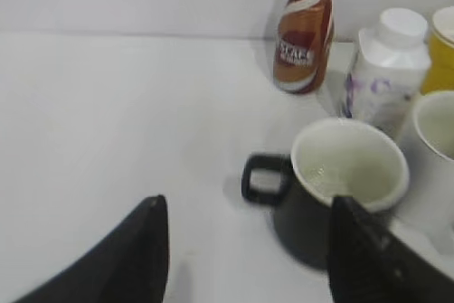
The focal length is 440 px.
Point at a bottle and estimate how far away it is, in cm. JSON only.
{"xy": [306, 24], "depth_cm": 42.2}
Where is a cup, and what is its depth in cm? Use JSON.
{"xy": [342, 156], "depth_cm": 35.7}
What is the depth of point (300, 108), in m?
0.467
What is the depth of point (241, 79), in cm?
49.8
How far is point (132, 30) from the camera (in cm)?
54.4
